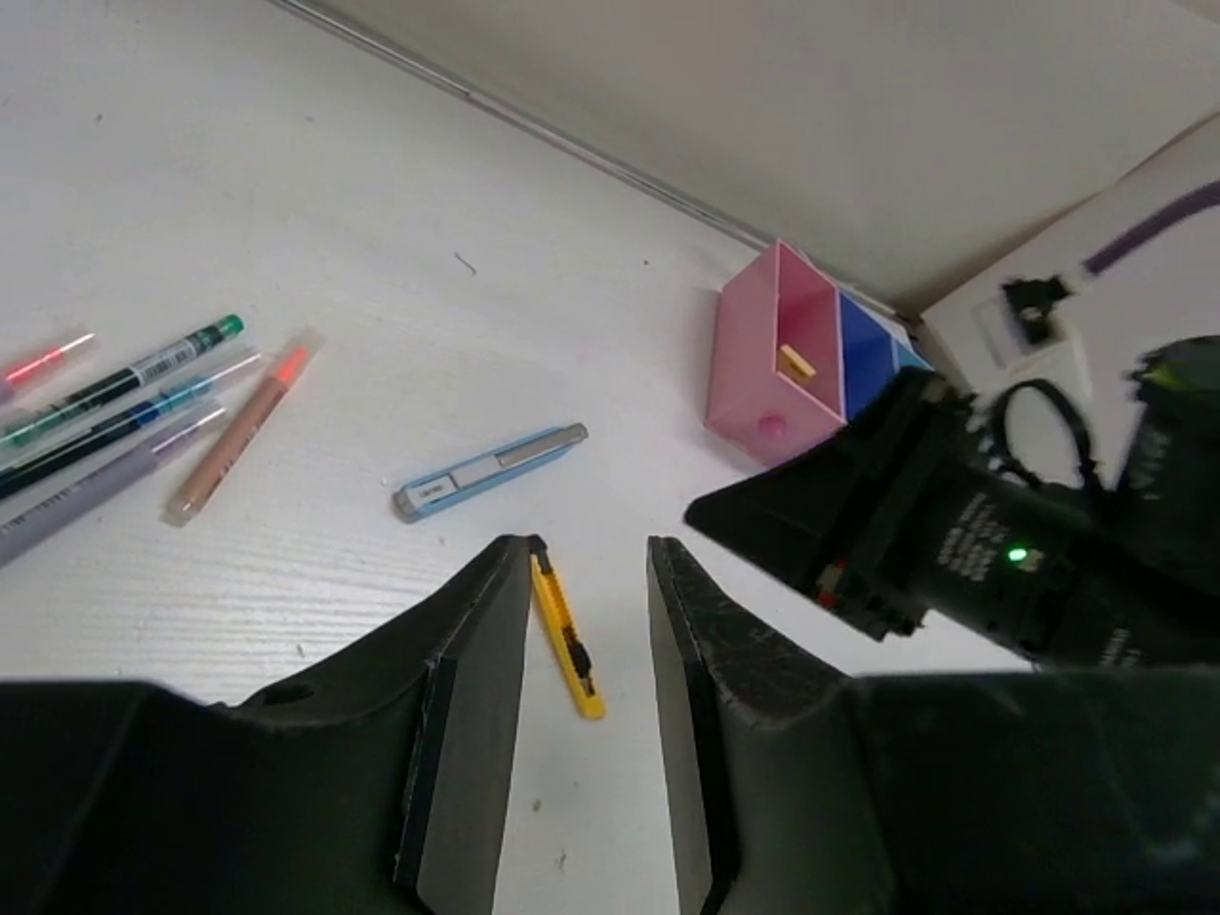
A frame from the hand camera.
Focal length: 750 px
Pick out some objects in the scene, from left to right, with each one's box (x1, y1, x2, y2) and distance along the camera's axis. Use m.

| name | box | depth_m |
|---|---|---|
| purple pen | [0, 402, 225, 568] | 0.280 |
| green pen | [0, 315, 244, 450] | 0.285 |
| orange marker | [166, 330, 322, 526] | 0.314 |
| blue pen | [395, 423, 589, 522] | 0.373 |
| yellow utility knife | [528, 536, 606, 719] | 0.392 |
| pink box | [705, 242, 844, 465] | 0.655 |

